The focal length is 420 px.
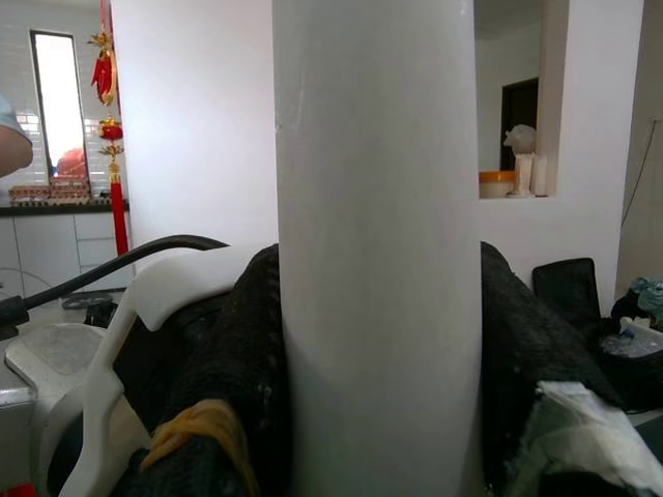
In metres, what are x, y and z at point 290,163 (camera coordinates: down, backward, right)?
(-0.012, -0.063, -0.006)

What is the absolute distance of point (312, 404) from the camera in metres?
0.062

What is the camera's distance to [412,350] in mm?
57

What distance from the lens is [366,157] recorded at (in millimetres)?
56

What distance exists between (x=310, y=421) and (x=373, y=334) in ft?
0.057

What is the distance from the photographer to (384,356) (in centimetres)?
5.7

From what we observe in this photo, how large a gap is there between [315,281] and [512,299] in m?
0.031

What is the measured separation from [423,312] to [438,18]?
0.039 metres

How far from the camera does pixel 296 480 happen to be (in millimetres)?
65

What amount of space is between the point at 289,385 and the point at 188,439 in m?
0.017

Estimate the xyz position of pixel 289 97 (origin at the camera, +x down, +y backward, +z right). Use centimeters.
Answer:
(-2.2, -6.3, -0.6)

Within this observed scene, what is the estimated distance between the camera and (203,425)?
0.200ft

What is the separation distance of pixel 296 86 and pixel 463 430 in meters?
0.056

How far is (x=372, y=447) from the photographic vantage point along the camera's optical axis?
59 millimetres

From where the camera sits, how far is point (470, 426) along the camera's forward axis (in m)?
0.062

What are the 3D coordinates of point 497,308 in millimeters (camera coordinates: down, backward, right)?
(10, -65, 25)

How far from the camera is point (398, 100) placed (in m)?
0.056

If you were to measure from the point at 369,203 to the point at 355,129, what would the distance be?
1.0 centimetres
